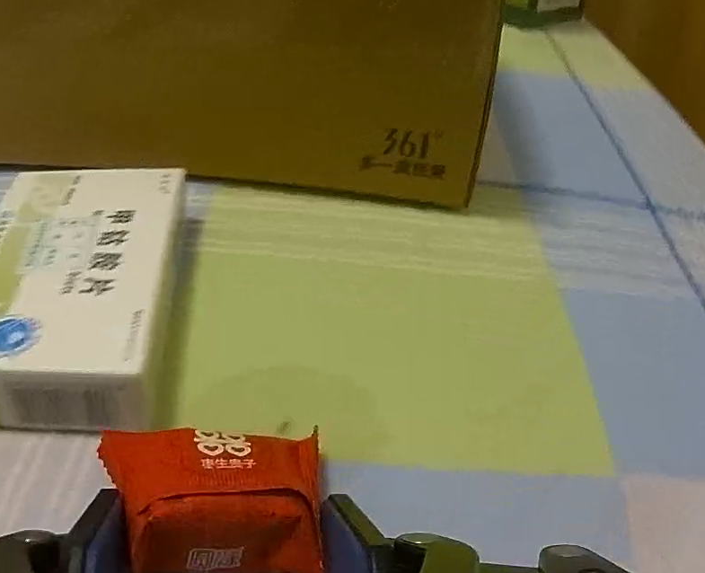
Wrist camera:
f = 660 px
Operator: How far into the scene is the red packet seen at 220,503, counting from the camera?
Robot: ~12.2cm
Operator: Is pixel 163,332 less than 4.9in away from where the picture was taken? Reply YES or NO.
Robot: NO
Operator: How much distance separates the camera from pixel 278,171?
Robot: ~29.1cm
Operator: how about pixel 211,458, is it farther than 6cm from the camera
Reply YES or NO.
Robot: YES
